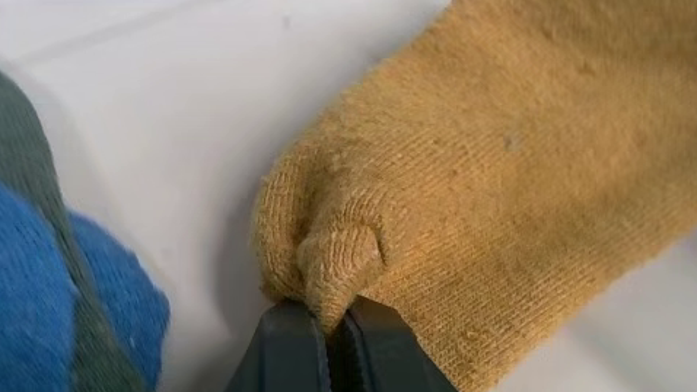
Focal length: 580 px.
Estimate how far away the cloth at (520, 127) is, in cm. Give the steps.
Actual size: about 6.7 cm
Edge pixels: (428, 30), (644, 259)
Size in pixels = sqrt((644 - 428)^2 + (259 - 30)^2) = 315 px
Depth = focal length * actual size / size in pixels = 580 * 6.7 / 315 = 12.3 cm
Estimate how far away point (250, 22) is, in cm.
17.0
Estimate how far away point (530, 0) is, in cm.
13.1
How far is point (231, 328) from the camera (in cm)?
10.1
